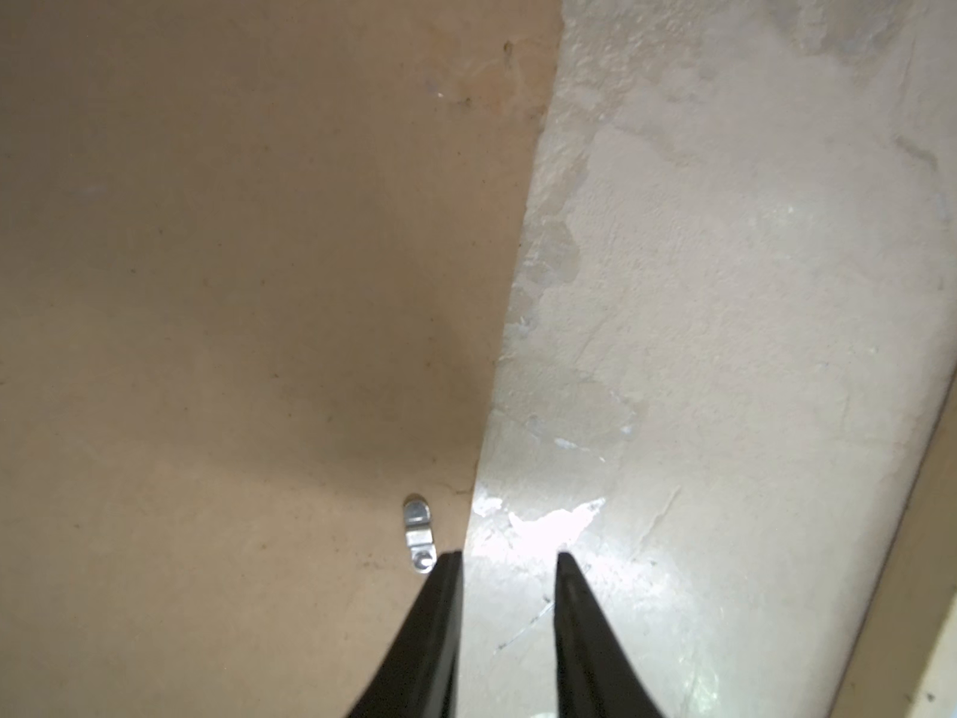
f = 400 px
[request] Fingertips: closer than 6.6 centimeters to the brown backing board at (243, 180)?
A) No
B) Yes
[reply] A
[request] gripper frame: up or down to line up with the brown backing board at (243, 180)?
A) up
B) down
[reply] A
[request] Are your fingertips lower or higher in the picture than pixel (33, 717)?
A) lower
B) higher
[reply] B
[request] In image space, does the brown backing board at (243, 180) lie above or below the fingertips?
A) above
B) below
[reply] A
